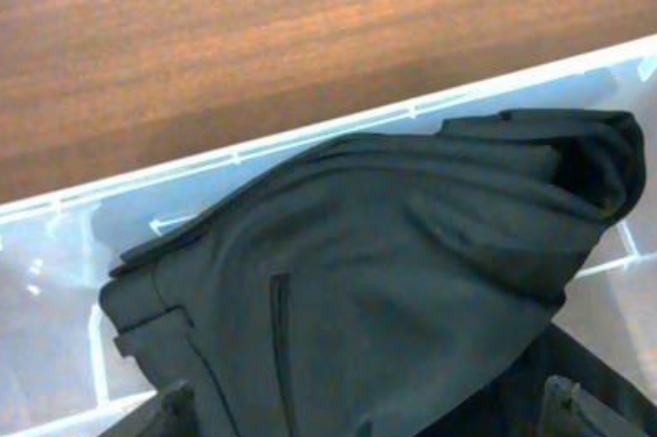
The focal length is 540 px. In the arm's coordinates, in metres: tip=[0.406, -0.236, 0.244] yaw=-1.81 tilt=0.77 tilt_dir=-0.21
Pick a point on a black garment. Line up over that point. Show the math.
Black garment: at (349, 299)
Spot straight below the gripper: (380, 399)
Error right in the image ≈ -0.015 m
Error up in the image ≈ 0.045 m
Image right, in the arm's axes = (cos(yaw), sin(yaw)) = (cos(-1.81), sin(-1.81)) = (-0.237, -0.972)
Image up, in the arm's axes = (-sin(yaw), cos(yaw)) = (0.972, -0.237)
Move = error right × image right + error up × image up = -0.015 × (-0.237, -0.972) + 0.045 × (0.972, -0.237) = (0.047, 0.004) m
Target = tip + move = (0.406, -0.236) + (0.047, 0.004) = (0.453, -0.232) m
Distance to move = √(0.047² + 0.004²) = 0.047 m
Lined up already (within 0.02 m)? 0.047 ≥ 0.02, so no
